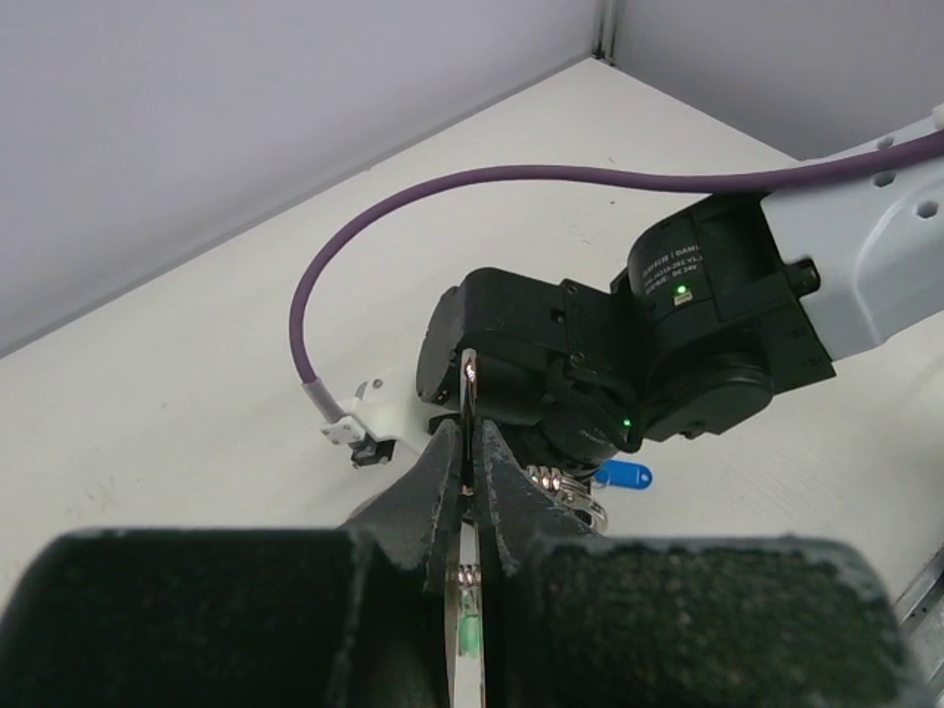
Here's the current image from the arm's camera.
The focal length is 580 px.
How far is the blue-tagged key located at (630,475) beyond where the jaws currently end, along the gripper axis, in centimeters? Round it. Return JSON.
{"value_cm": 15}
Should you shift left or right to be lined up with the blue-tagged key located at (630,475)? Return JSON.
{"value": "right"}
